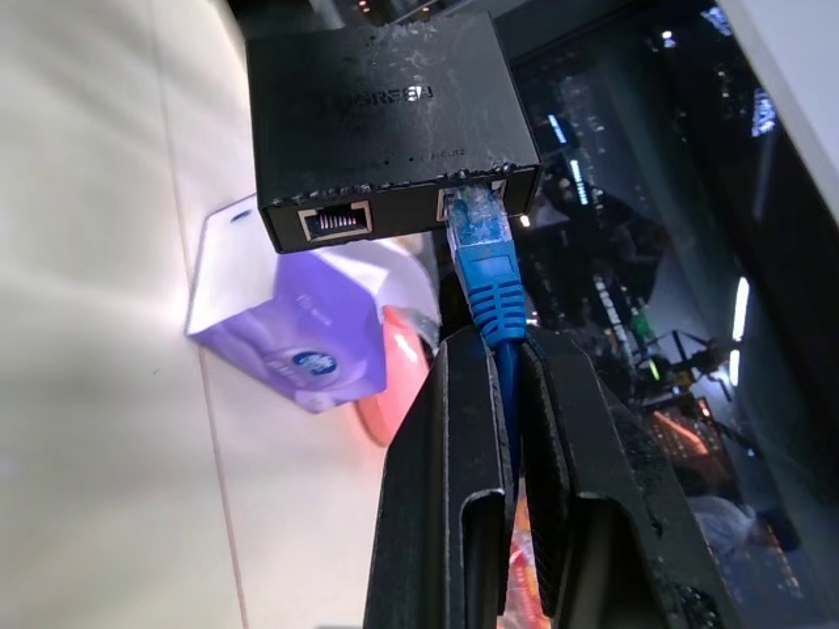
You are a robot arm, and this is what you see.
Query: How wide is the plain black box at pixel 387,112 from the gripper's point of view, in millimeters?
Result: 60 mm
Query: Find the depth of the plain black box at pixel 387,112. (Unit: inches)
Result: 4.6 in
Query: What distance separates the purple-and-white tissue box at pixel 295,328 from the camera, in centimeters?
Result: 30.5 cm
